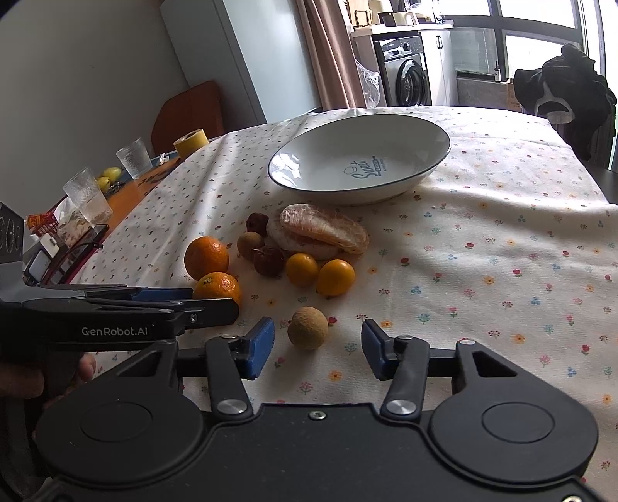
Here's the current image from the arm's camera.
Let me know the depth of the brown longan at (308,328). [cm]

I'd say 16.9 cm.

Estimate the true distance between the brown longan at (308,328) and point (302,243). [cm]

Somewhere around 8.0 cm.

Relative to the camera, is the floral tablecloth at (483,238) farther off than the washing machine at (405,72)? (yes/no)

no

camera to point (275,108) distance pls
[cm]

The camera is 105.9 cm from point (275,108).

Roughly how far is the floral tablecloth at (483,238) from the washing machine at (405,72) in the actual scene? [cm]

About 181.6 cm.

